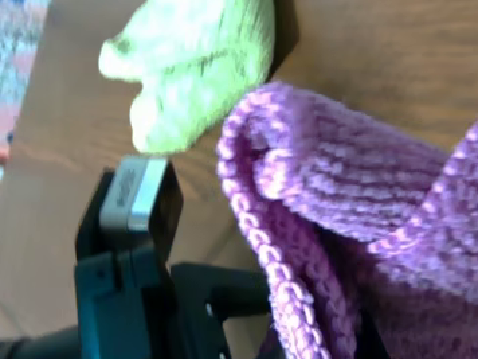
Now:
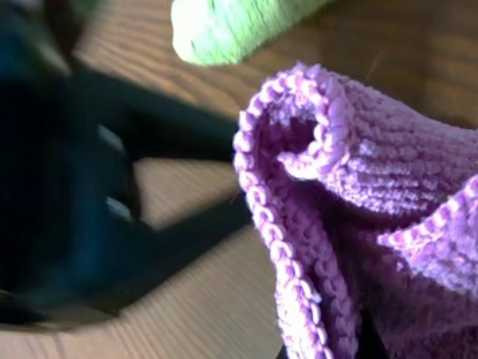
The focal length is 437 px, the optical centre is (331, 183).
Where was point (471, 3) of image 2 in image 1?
[345, 88]
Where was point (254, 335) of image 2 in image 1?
out of view
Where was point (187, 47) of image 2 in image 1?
[143, 142]
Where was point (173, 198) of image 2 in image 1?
hidden
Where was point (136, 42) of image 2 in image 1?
[103, 140]
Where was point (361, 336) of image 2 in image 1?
on the gripper
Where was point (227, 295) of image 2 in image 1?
hidden
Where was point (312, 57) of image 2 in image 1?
hidden
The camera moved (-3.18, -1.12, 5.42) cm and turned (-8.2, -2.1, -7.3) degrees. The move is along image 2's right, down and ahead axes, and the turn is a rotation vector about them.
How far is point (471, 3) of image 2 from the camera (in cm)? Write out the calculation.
Match in image 1: (345, 88)
Lens distortion: small
Without the rotation = (345, 88) rotated by (8.2, 2.1, 7.3) degrees = (379, 24)
Shift in x = 379 - 471 = -92 px
Pixels from centre = 379 - 331 = 48 px
Depth = (focal length * move right - pixels from centre * move ahead) / shift = (437 * (-3.18) - 48 * 5.42) / (-92) = (-1389.66 - 260.16) / (-92) = -1649.82 / (-92) = 17.9 cm
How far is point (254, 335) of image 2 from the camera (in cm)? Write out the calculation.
Match in image 1: out of view, so can't triangulate
Estimated depth ≈ 22.6 cm
